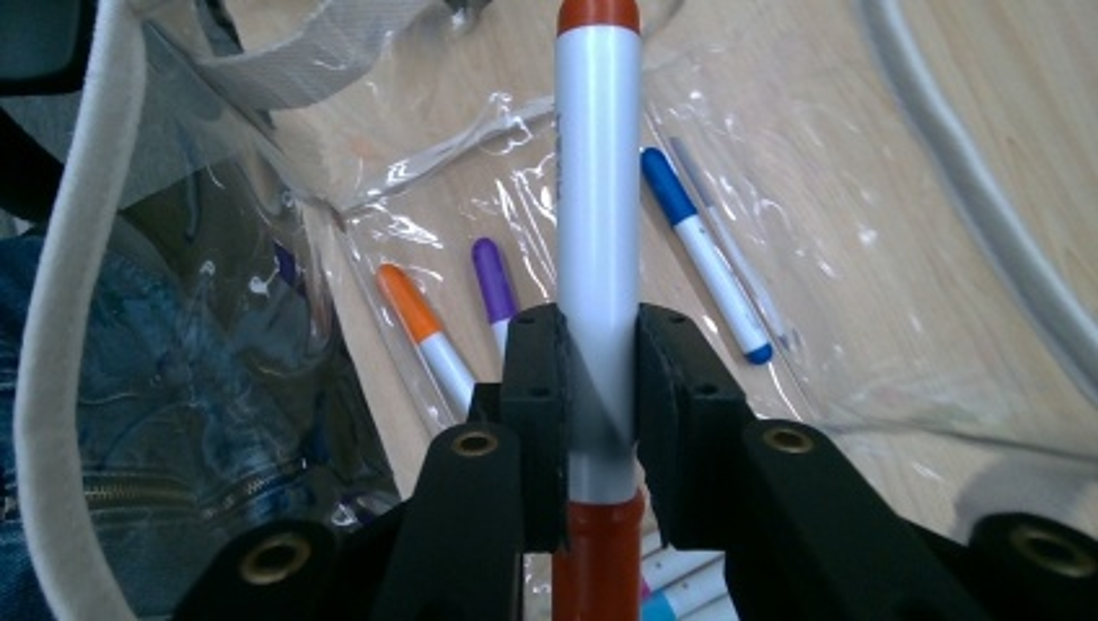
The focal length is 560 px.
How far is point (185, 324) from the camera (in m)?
0.321
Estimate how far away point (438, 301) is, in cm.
31.1
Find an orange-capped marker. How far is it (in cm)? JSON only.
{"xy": [420, 327], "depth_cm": 29.4}
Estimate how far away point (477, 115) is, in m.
0.330
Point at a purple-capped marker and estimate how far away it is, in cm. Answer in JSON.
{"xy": [495, 283], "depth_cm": 30.2}
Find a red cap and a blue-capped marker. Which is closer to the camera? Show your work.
Red cap: pixel (599, 557), depth: about 11.2 cm
Blue-capped marker: pixel (705, 252), depth: about 30.8 cm
Comparison: 11.2 < 30.8
Closer: red cap
